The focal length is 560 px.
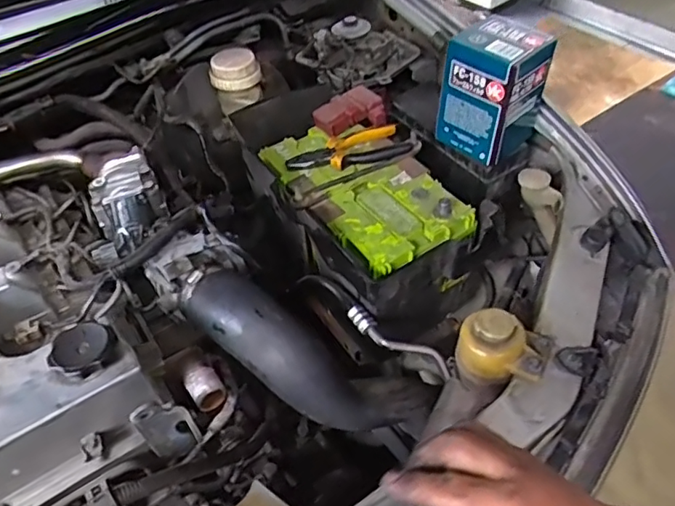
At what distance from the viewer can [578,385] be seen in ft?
1.968

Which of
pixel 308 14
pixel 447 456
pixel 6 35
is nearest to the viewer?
pixel 447 456

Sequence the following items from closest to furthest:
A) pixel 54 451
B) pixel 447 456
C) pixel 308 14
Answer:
pixel 447 456, pixel 54 451, pixel 308 14

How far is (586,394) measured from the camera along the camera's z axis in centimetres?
60.2

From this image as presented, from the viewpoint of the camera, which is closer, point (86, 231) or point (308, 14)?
point (86, 231)

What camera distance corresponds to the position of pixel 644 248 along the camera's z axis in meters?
0.739

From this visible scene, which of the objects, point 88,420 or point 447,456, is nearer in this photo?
point 447,456

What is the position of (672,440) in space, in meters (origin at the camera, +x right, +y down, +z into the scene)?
(0.418, 0.234, 0.678)

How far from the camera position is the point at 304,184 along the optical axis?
2.488 feet

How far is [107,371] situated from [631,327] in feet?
1.955

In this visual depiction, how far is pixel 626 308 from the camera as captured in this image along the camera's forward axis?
0.668m

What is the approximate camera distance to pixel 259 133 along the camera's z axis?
0.814m

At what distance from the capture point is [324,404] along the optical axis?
63.5 cm

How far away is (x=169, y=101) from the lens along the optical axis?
949 millimetres

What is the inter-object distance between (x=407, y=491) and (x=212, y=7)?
0.830 m

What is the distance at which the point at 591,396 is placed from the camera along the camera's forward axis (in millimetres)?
600

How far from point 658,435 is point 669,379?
2.93 inches

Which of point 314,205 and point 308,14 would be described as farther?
point 308,14

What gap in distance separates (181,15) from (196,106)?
142mm

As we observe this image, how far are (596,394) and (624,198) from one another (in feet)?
0.929

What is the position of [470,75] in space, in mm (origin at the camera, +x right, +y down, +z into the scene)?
(168, -225, 700)

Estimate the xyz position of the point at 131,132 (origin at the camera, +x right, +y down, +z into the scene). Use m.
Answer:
(-0.321, -0.188, 0.879)

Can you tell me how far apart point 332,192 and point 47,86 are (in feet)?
1.409
